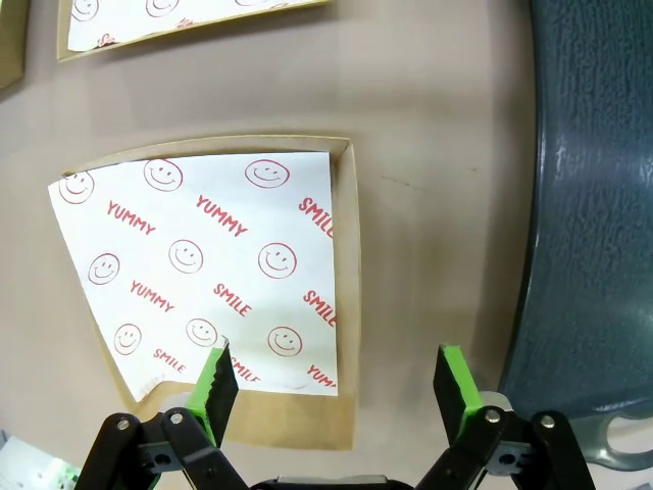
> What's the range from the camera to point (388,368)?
18.4 cm
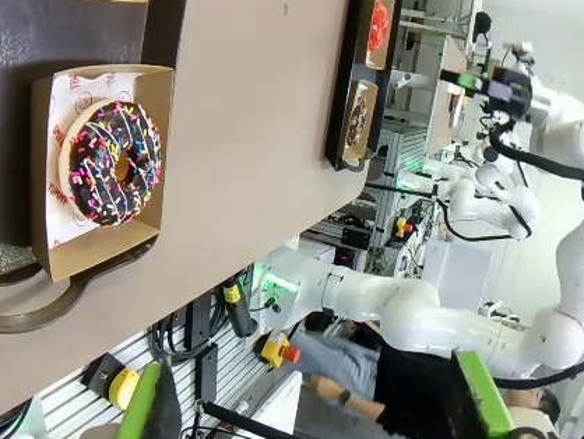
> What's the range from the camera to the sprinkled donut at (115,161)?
35.0 cm
